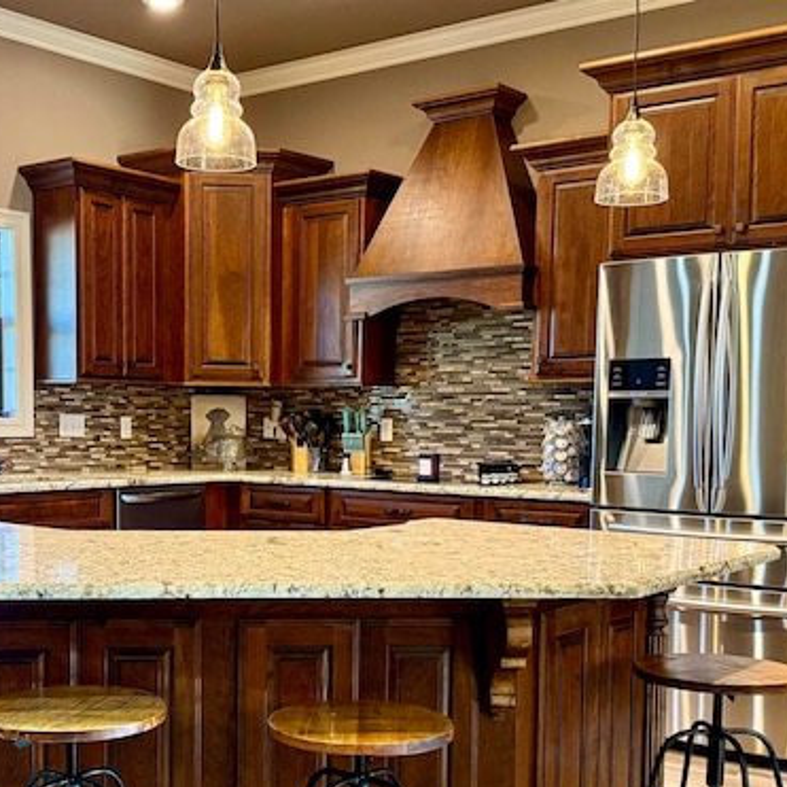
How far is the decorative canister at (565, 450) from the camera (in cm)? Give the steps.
Edges: (565, 416), (565, 485)
Actual size: about 31.3 cm
Size in pixels = 485 - 416 = 69 px
Focal length: about 1190 px
Distance from the camera = focal length * actual size / size in pixels = 1190 * 31.3 / 69 = 539.8 cm
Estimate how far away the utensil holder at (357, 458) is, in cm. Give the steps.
Edges: (357, 432), (357, 478)
Actual size: about 23.4 cm
Size in pixels = 478 - 432 = 46 px
Distance from the camera = focal length * actual size / size in pixels = 1190 * 23.4 / 46 = 605.3 cm
